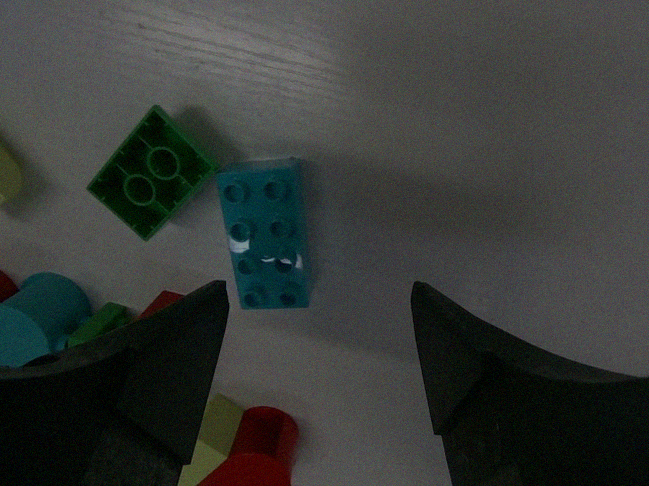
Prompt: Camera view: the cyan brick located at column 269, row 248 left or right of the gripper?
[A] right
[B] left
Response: [B]

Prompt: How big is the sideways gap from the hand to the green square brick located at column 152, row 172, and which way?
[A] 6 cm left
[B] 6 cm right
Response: [A]

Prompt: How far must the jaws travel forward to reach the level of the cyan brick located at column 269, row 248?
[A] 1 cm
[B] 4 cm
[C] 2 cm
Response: [C]

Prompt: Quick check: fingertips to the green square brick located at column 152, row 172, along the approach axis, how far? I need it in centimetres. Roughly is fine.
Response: 4 cm

